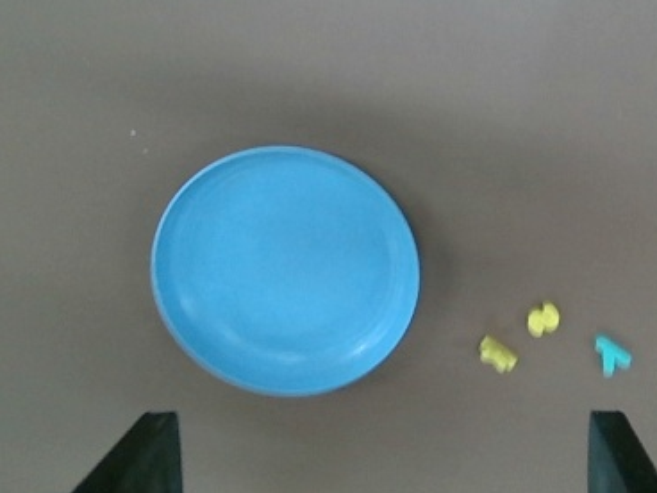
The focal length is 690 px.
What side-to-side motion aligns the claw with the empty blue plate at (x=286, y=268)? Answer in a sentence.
The left/right gap between the gripper fingers and the empty blue plate at (x=286, y=268) measures 10.1 centimeters to the left.

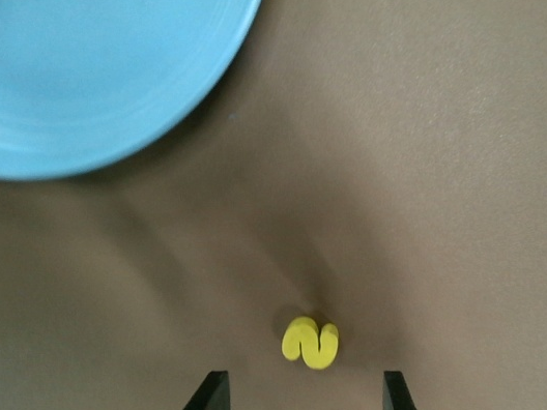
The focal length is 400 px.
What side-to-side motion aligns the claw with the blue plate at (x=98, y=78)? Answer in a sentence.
The left/right gap between the gripper fingers and the blue plate at (x=98, y=78) measures 8.1 centimeters to the left.

